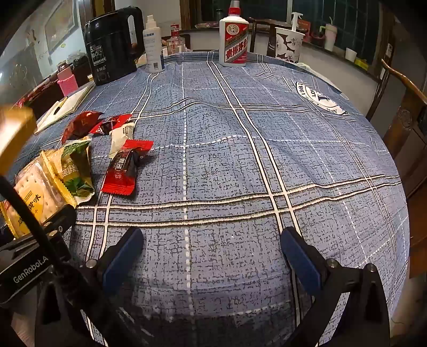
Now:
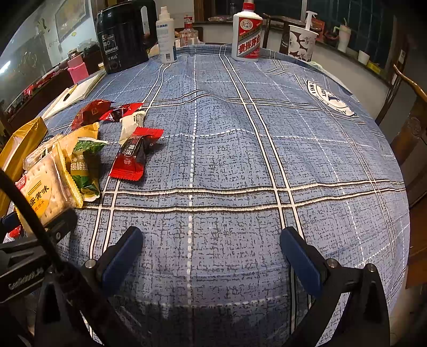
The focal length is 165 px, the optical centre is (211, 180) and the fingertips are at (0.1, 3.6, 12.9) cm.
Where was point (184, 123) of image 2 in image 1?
[174, 133]
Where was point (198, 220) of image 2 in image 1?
[194, 233]
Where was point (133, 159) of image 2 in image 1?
[124, 173]
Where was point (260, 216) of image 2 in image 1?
[257, 224]
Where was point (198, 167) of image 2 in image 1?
[190, 178]
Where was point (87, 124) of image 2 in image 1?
[78, 138]
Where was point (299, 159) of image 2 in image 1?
[294, 160]
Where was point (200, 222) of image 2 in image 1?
[196, 235]
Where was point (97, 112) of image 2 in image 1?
[86, 122]
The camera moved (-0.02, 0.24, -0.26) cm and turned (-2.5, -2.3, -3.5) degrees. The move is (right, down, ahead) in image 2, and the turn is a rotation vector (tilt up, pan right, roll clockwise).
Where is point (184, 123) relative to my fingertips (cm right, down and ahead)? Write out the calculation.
Same point in image 1: (174, 133)
Lens distortion: small
With the camera's turn undone = (174, 133) rotated by (2.5, 2.3, 3.5) degrees = (184, 124)
Shift in y = 124 - 123 = 1 px, too small to triangulate
Depth ≈ 18.0 cm
Right of the camera ≈ -3.1 cm
Down from the camera ≈ -6.6 cm
Offset = (right, down, depth) - fingertips = (-3.1, -6.6, 18.0) - (0.1, 3.6, 12.9) = (-3.2, -10.2, 5.1) cm
Between the fingers? no
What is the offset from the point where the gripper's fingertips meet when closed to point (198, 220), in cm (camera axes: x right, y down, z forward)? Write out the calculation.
Same point in image 1: (194, 233)
Lens distortion: small
With the camera's turn undone = (194, 233) rotated by (2.5, 2.3, 3.5) degrees = (198, 224)
Shift in y = 224 - 220 = 4 px, too small to triangulate
Depth ≈ 11.7 cm
Right of the camera = (x - centre x) * depth / focal length = (198 - 211) * 11.7 / 165 = -0.9 cm
Down from the camera = (y - centre y) * depth / focal length = (220 - 180) * 11.7 / 165 = 2.8 cm
Offset = (right, down, depth) - fingertips = (-0.9, 2.8, 11.7) - (0.1, 3.6, 12.9) = (-1.0, -0.8, -1.2) cm
Between the fingers? maybe
